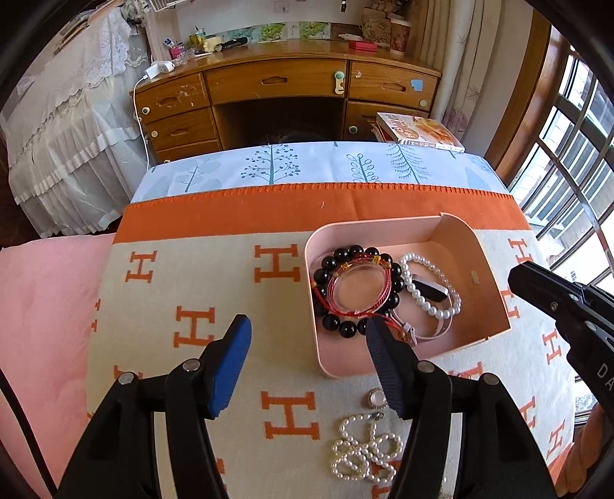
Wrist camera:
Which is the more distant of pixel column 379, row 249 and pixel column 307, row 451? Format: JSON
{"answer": "pixel column 379, row 249"}
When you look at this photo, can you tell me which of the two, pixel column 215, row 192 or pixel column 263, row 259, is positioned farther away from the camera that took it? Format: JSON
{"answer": "pixel column 215, row 192"}
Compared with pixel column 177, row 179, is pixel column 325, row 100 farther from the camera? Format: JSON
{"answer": true}
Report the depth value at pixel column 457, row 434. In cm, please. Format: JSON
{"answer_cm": 14.3}
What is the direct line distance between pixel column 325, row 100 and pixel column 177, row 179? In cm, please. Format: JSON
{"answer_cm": 71.4}
